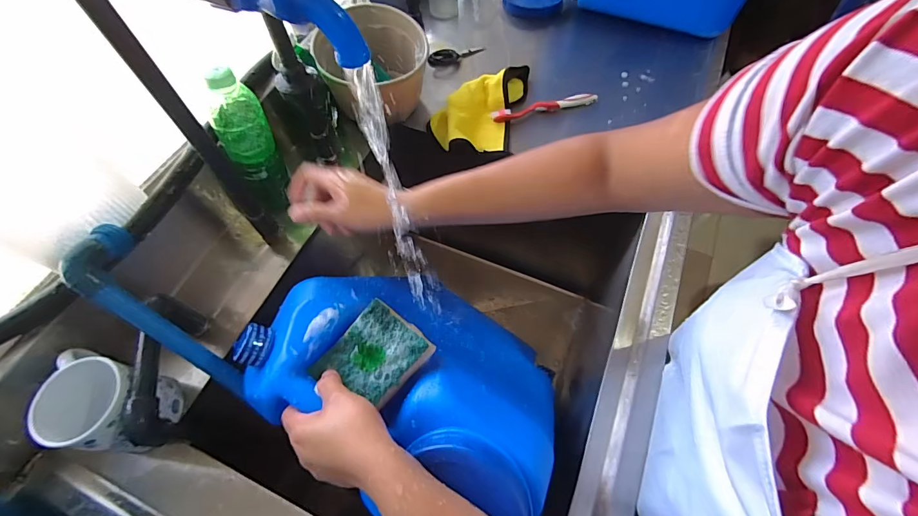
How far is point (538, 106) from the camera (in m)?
0.653
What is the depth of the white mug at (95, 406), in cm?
41.3
